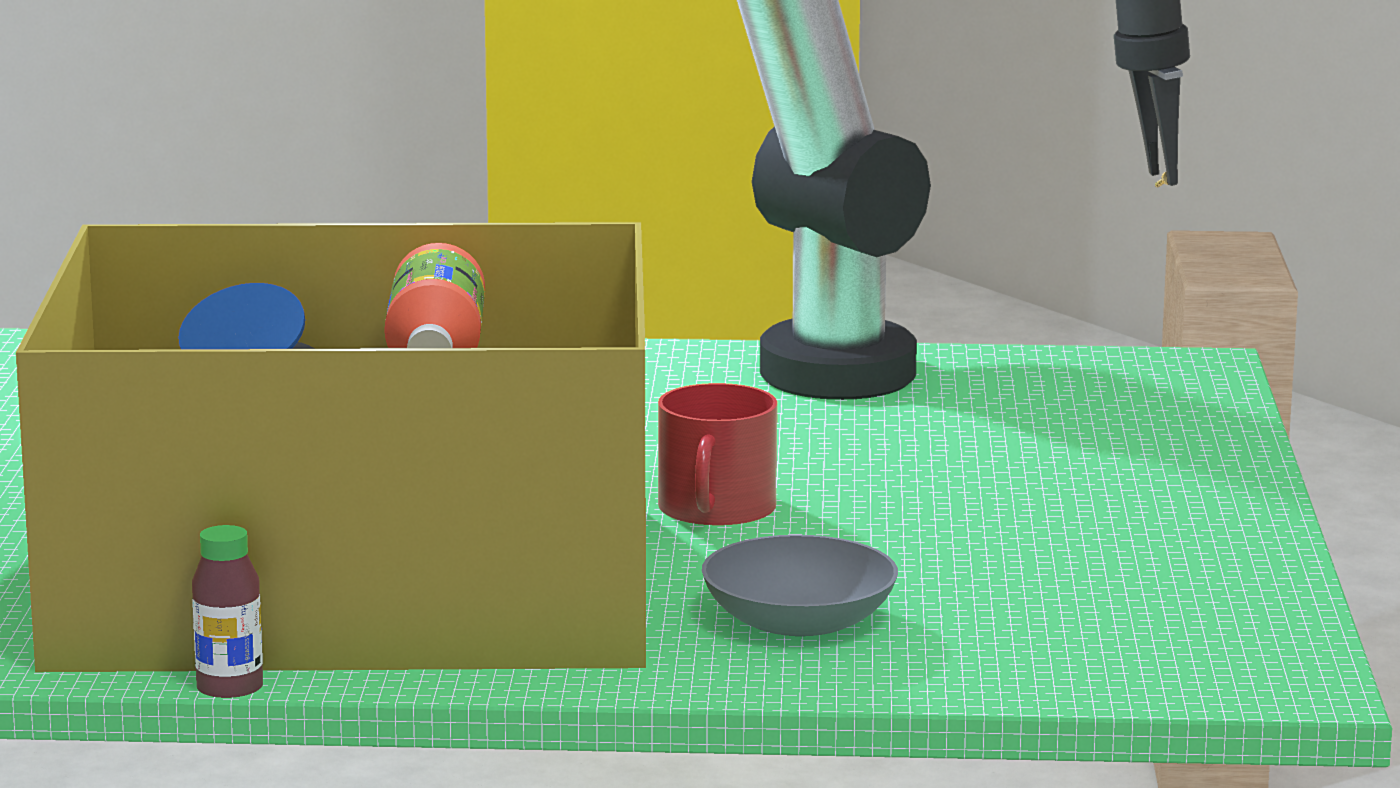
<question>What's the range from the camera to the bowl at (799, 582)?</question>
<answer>about 242 cm</answer>
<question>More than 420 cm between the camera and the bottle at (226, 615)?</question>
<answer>no</answer>
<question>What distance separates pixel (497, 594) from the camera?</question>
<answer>about 228 cm</answer>
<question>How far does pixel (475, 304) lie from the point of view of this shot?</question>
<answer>about 239 cm</answer>
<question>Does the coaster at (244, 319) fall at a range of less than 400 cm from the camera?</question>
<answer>yes</answer>
